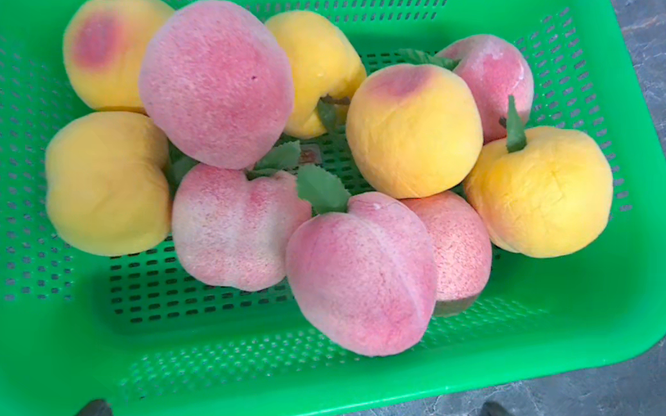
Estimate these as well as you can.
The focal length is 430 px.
Prompt: From the camera's point of view, how much farther is the spot at pixel (383, 145) than the spot at pixel (81, 161) (millimetres)? A rough figure will do. Say it as you would aloud.
Response: Thirty-seven millimetres.

Prompt: How far does the peaches located at (416, 130) lie from the point of view of this shot (millimetres)? A rough figure will do. Say it as you would aloud.
Response: Two hundred thirty-six millimetres.

Prompt: At what distance from the camera does the spot at pixel (588, 337) appear (millimetres)? A rough figure will do. Say it as you would aloud.
Response: Two hundred twenty-nine millimetres.

Prompt: Which is the more faraway one, the spot at pixel (447, 1) or the spot at pixel (625, 280)?
Response: The spot at pixel (447, 1).

Prompt: what depth is the spot at pixel (513, 341) at
Give it in millimetres. A rough figure will do. Say it as you would aloud.
Response: Two hundred twenty-four millimetres.

Prompt: What is the distance between the camera and the spot at pixel (248, 196) (millimetres)? A rough figure will do. Say it as you would aloud.
Response: Two hundred twenty-three millimetres.

